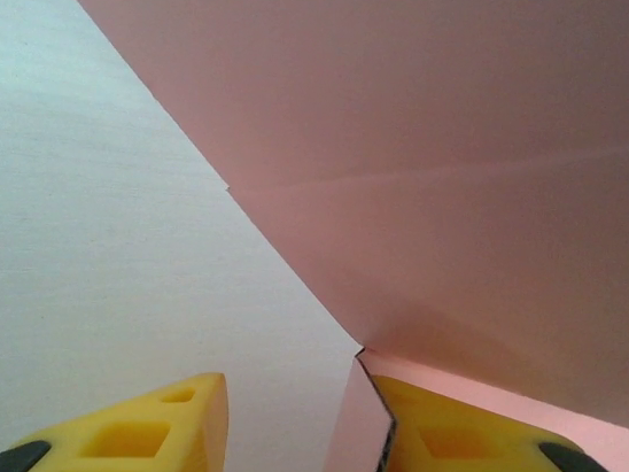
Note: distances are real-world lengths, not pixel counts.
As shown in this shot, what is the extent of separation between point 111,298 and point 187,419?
50 mm

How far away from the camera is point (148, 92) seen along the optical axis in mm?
118

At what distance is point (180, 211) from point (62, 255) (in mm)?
30

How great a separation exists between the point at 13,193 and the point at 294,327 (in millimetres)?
79

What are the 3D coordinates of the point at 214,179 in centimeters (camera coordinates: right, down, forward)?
(-2.8, -1.6, 12.4)

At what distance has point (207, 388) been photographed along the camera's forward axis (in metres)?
0.08

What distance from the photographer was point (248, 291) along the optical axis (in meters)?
0.12

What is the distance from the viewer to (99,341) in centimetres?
10.6

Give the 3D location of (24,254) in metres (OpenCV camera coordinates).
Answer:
(-0.067, 0.004, 0.100)

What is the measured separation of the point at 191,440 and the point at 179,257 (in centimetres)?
6.0

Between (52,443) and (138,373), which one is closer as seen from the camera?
(52,443)

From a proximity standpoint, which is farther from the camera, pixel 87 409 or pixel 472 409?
pixel 87 409

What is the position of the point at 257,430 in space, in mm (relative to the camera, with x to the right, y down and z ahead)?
(-15, 53, 122)

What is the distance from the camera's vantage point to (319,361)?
133mm

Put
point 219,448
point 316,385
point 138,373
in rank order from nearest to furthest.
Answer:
point 219,448
point 138,373
point 316,385

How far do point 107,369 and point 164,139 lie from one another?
6.0 centimetres

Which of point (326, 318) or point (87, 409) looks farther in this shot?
point (326, 318)

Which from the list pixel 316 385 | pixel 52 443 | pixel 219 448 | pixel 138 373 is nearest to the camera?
pixel 52 443

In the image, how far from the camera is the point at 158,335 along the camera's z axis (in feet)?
0.37

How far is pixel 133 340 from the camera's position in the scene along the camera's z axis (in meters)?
0.11

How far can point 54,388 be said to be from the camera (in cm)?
10.0

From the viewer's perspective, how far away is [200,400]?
78mm

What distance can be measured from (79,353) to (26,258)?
0.082 ft
